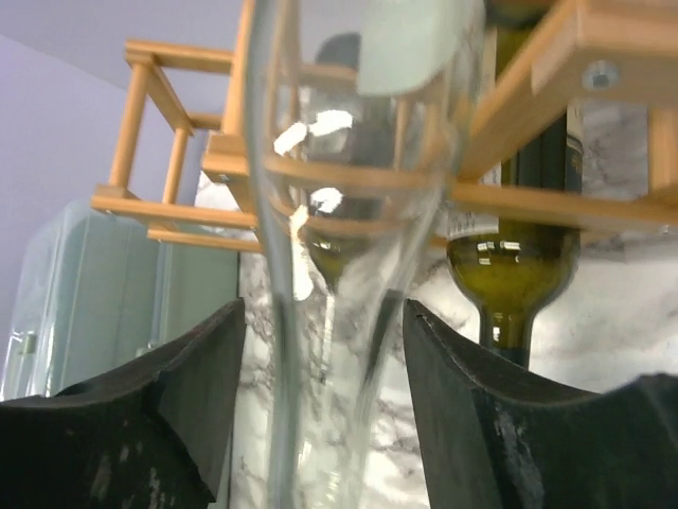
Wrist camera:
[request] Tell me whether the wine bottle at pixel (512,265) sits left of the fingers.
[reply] No
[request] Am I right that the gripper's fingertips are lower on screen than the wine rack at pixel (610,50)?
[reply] Yes
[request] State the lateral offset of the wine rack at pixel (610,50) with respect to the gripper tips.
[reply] Right 0.062 m
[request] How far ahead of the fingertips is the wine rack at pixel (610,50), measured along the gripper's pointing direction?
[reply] ~0.006 m
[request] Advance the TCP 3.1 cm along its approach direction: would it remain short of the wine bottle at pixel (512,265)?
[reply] Yes
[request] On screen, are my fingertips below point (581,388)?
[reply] No
